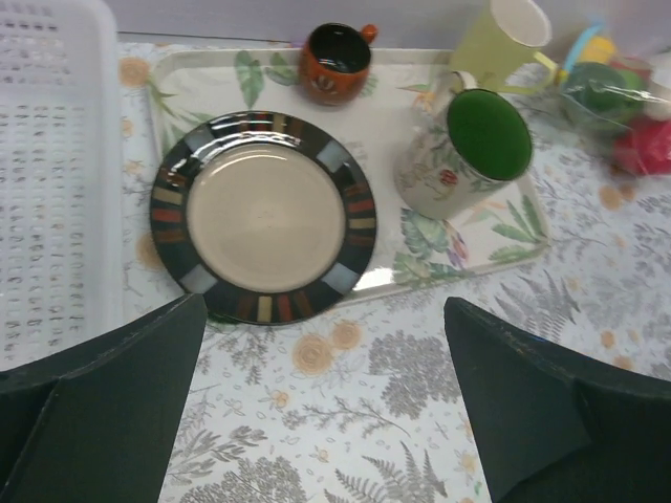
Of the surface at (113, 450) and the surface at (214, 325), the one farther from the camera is the surface at (214, 325).
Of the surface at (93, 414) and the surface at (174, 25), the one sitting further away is the surface at (174, 25).
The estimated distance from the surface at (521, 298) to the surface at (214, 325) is 14 inches.
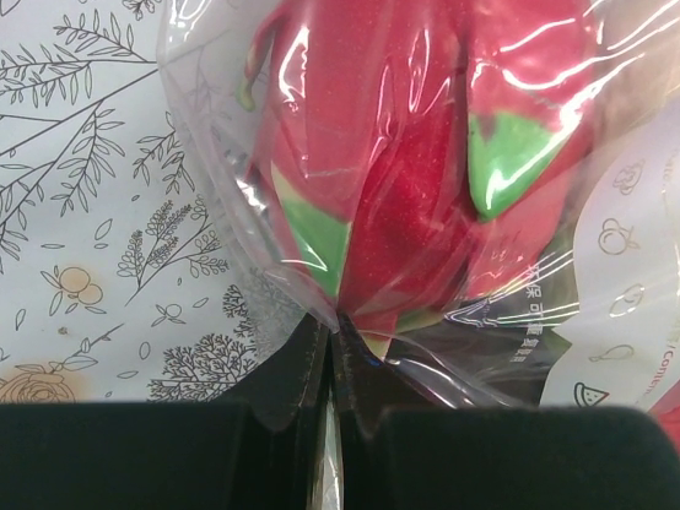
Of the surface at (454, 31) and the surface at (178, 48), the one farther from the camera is the surface at (178, 48).
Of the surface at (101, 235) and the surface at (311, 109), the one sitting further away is the surface at (101, 235).
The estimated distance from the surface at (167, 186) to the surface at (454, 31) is 4 inches.
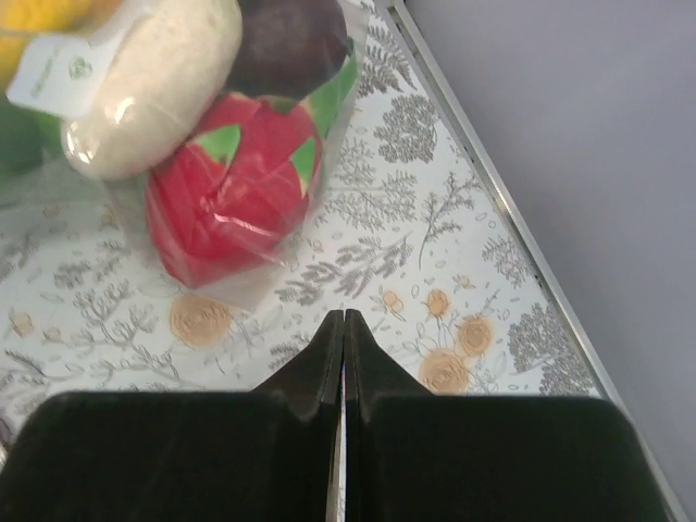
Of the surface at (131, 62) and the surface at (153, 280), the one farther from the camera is the surface at (153, 280).
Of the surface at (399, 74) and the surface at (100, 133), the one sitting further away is the surface at (399, 74).
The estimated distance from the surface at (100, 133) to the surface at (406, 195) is 9 inches.
